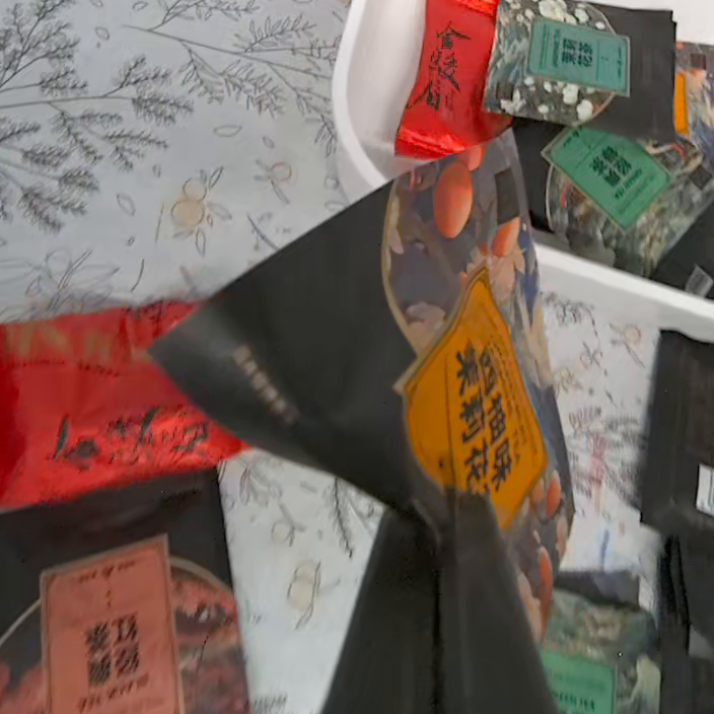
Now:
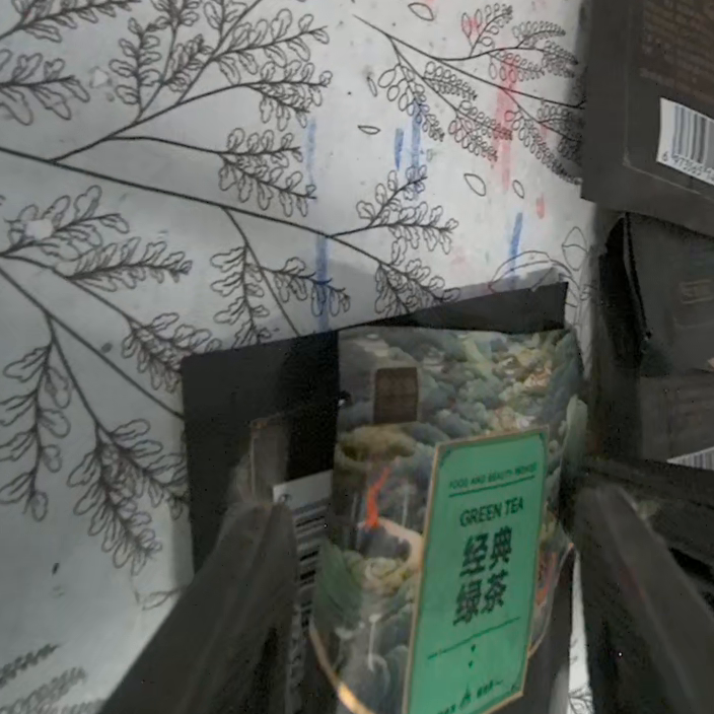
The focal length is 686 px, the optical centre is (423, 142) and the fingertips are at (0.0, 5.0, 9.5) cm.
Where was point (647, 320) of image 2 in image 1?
[691, 616]
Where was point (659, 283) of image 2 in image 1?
[701, 592]
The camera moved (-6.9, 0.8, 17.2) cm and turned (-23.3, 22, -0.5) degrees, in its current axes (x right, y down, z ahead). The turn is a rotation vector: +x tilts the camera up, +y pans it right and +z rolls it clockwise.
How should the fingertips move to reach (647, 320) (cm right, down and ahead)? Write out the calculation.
Match in image 1: (691, 616)
Lens distortion: small
Corrected for the turn = (691, 616) rotated by (23.3, -22, 0.5) degrees = (391, 263)
Parallax in x = 391 - 647 = -256 px
Pixels from centre = 391 - 423 = -32 px
Depth = (focal length * move right - pixels from centre * move ahead) / parallax = (686 * (-6.9) - (-32) * 17.2) / (-256) = (-4733.4 - (-550.4)) / (-256) = -4183 / (-256) = 16.3 cm
Right of the camera ~ 5.3 cm
Down from the camera ~ 4.0 cm
From the fingertips = (right, down, depth) - fingertips = (5.3, 4.0, 16.3) - (0.0, 5.0, 9.5) = (5.3, -1.0, 6.8) cm
Is that point where the fingertips would close? no
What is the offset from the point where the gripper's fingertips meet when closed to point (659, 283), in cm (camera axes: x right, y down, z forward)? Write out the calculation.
Match in image 1: (701, 592)
Lens distortion: small
Corrected for the turn = (701, 592) rotated by (23.3, -22, 0.5) degrees = (400, 245)
Parallax in x = 400 - 659 = -259 px
Pixels from centre = 400 - 423 = -23 px
Depth = (focal length * move right - pixels from centre * move ahead) / parallax = (686 * (-6.9) - (-23) * 17.2) / (-259) = (-4733.4 - (-395.6)) / (-259) = -4337.8 / (-259) = 16.7 cm
Right of the camera ~ 5.7 cm
Down from the camera ~ 3.2 cm
From the fingertips = (right, down, depth) - fingertips = (5.7, 3.2, 16.7) - (0.0, 5.0, 9.5) = (5.7, -1.8, 7.2) cm
Is that point where the fingertips would close? no
